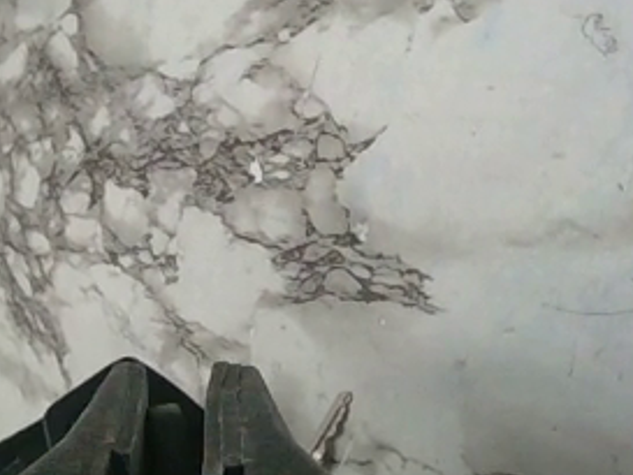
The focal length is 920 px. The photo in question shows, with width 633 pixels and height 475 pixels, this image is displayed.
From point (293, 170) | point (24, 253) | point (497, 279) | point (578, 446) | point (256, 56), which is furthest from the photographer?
point (24, 253)

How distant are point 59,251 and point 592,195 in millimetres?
264

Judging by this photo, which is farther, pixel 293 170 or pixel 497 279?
pixel 293 170

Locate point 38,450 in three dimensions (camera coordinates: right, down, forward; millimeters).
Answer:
(-53, 41, 169)

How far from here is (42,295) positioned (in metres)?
0.422

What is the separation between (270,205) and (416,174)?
63 mm

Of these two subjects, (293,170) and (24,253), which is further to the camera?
(24,253)

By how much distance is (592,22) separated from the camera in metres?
0.234

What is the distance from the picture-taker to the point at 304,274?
0.975 ft

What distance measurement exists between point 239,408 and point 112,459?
0.024 meters

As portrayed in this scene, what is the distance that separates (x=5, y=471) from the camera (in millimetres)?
167

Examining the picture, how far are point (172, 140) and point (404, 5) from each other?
119 millimetres

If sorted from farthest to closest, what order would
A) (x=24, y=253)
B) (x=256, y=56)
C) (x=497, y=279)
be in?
(x=24, y=253) > (x=256, y=56) > (x=497, y=279)

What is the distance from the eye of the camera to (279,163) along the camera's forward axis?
1.021ft

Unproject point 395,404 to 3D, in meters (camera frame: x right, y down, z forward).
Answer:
(0.022, 0.048, 0.265)

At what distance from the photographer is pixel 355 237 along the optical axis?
283mm

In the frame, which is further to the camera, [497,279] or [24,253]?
[24,253]

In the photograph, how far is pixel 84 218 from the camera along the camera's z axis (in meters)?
0.400

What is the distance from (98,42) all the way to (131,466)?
33.7 centimetres

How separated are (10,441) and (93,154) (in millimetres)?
247

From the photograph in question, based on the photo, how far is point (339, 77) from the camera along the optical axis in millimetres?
295

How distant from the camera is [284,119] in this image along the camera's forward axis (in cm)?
31.2

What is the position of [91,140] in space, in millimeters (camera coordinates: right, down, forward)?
(-101, -44, 403)
